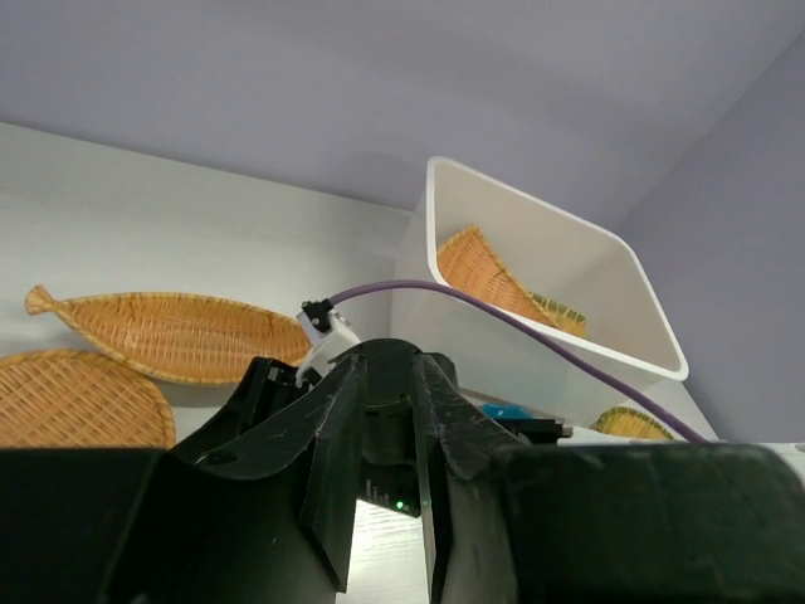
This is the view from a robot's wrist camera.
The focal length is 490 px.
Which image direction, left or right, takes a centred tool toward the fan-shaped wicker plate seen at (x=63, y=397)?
left
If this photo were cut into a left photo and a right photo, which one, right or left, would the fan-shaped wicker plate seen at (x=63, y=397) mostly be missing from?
right
